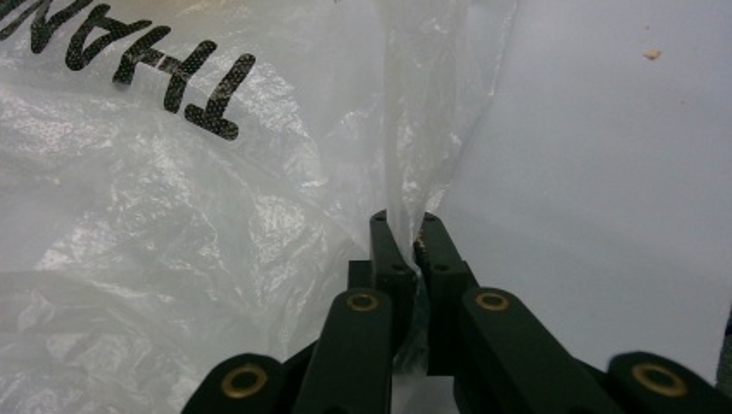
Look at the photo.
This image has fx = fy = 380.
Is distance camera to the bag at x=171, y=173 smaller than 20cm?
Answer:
yes
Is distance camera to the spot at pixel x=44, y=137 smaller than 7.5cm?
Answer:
no
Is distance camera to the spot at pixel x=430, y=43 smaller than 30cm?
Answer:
yes
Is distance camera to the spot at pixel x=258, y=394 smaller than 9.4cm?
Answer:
yes
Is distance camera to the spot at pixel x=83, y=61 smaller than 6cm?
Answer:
no
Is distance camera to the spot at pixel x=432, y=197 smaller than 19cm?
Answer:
yes
